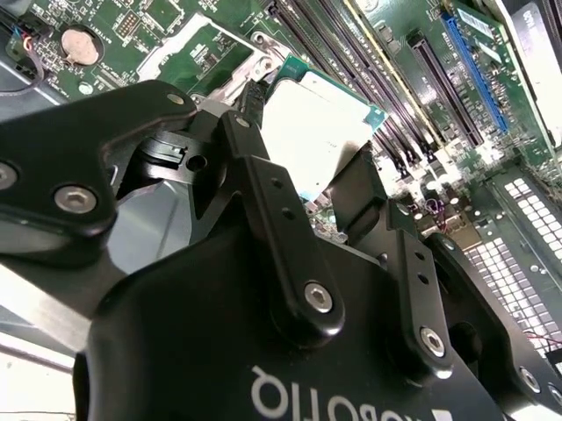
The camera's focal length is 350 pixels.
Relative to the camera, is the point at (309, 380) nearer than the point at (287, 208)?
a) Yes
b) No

a

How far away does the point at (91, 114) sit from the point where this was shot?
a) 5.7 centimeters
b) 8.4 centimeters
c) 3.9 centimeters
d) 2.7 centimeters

b

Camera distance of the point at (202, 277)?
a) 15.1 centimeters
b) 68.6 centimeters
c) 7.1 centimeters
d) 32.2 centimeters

c

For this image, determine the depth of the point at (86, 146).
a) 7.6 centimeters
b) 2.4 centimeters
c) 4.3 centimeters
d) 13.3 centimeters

a

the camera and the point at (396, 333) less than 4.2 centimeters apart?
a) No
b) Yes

a

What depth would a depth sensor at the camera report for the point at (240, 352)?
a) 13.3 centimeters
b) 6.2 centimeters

b

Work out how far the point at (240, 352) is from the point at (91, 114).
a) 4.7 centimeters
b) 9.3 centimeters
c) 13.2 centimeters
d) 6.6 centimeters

d

